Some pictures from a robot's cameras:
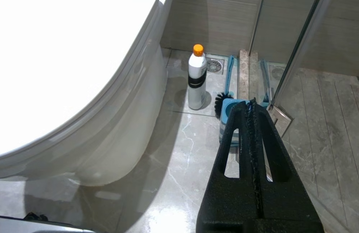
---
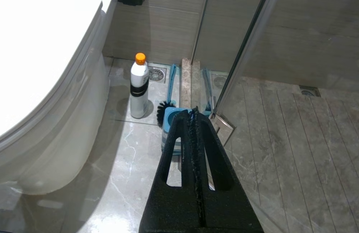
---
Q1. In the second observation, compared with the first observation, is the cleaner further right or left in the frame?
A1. Left.

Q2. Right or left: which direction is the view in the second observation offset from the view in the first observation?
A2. Right.

